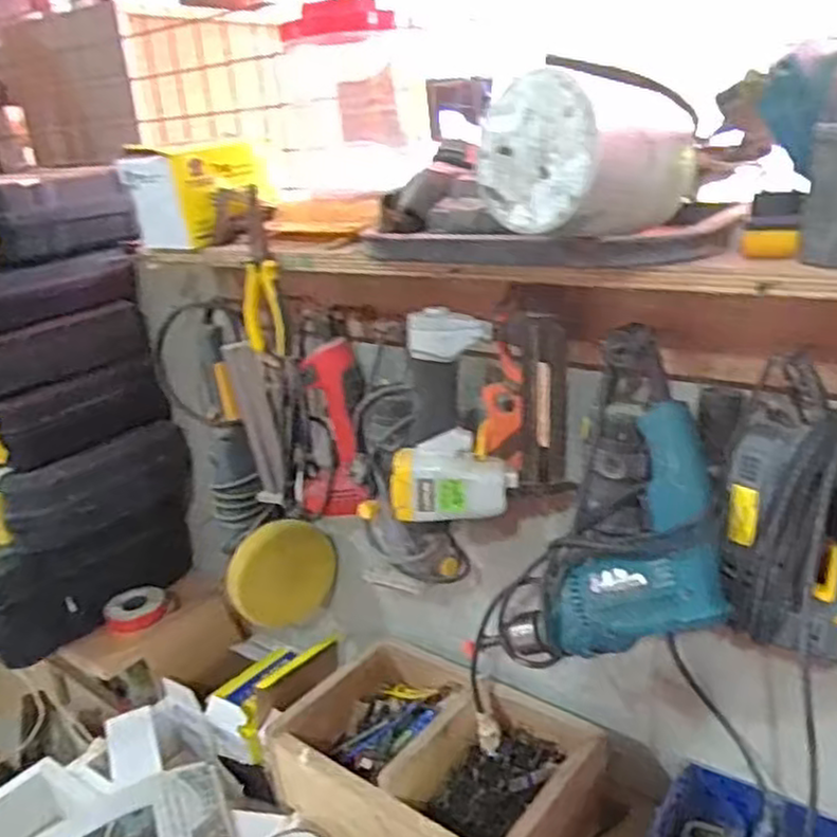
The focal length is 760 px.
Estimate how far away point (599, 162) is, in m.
0.506
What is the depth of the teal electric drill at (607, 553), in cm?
67.8
